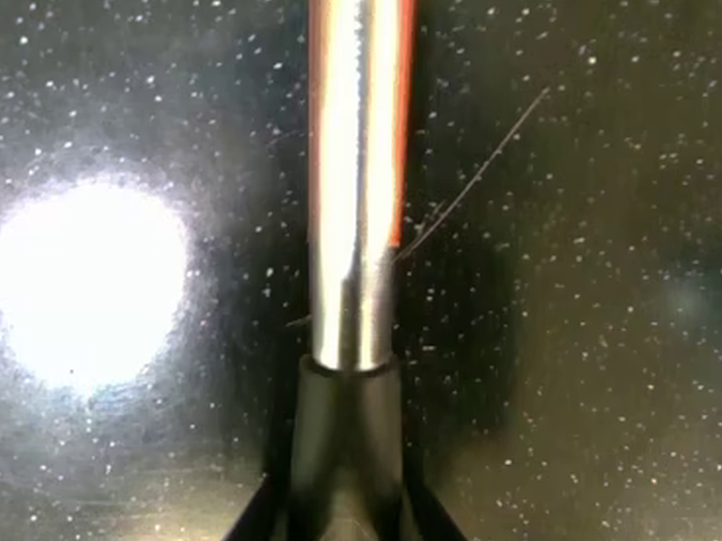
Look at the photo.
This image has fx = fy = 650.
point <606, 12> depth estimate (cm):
8.0
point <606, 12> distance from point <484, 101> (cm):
1.8
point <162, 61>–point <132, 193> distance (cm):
1.7
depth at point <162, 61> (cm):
8.1
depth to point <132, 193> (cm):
8.5
